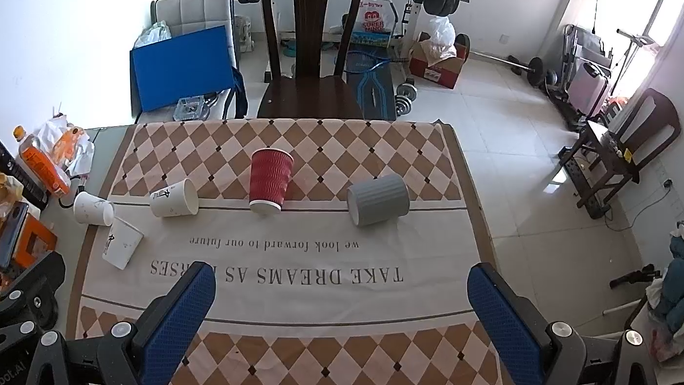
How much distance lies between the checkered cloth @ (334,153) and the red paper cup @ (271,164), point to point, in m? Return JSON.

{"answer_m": 0.174}

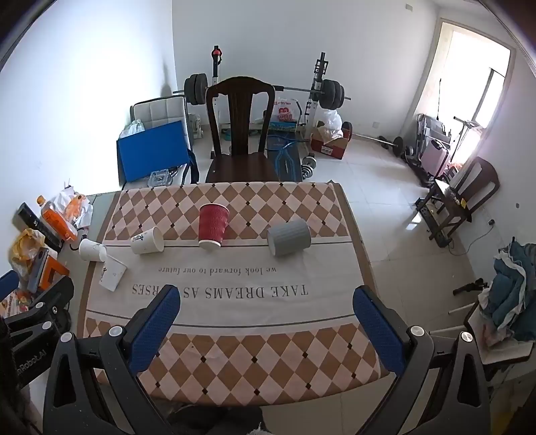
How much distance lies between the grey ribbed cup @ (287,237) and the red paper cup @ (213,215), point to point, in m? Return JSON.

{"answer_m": 0.209}

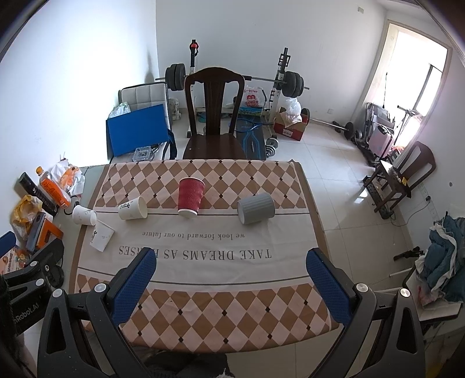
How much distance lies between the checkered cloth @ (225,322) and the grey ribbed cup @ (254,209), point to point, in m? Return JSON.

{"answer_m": 0.337}

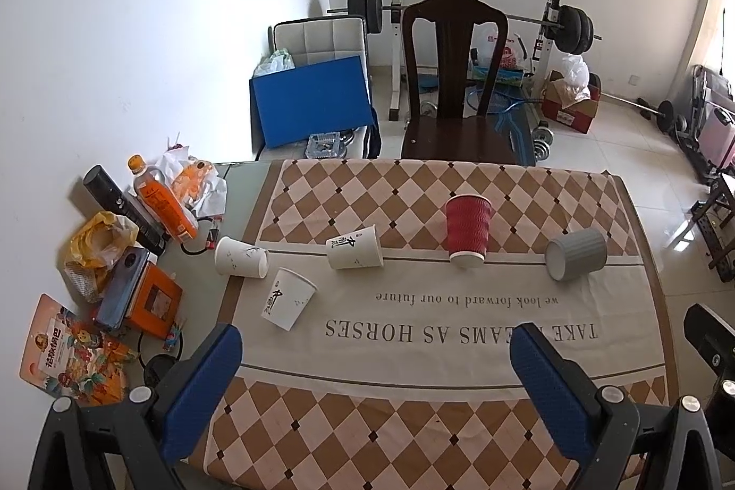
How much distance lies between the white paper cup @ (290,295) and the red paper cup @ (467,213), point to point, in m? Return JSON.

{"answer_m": 0.326}

